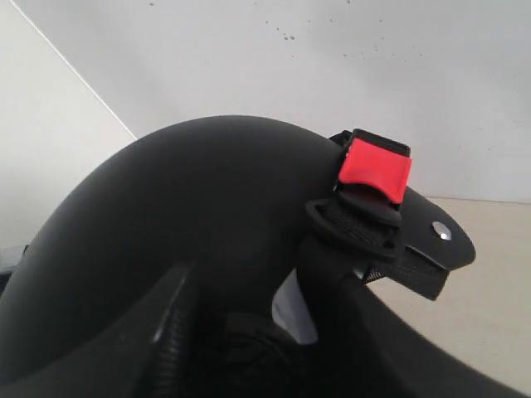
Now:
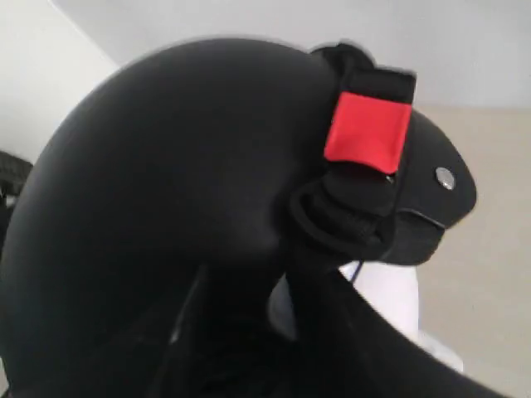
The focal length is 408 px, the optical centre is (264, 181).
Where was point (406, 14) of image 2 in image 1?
[427, 102]
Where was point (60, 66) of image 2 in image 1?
[99, 145]
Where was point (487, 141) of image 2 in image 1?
[517, 223]
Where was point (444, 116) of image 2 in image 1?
[470, 196]
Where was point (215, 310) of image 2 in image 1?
on the gripper
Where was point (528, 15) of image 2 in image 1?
out of view
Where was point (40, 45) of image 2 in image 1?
[81, 126]
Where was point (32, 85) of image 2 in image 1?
[72, 163]
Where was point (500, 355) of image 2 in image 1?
out of view
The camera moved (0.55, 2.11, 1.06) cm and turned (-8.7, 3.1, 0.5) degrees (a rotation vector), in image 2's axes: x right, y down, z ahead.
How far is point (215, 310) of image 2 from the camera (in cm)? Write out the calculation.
Same point in image 1: it moves with the camera, so can't triangulate
Estimated depth ≈ 8.9 cm
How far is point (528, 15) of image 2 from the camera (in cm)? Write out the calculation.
Same point in image 1: out of view, so can't triangulate
Estimated depth ≈ 43.0 cm
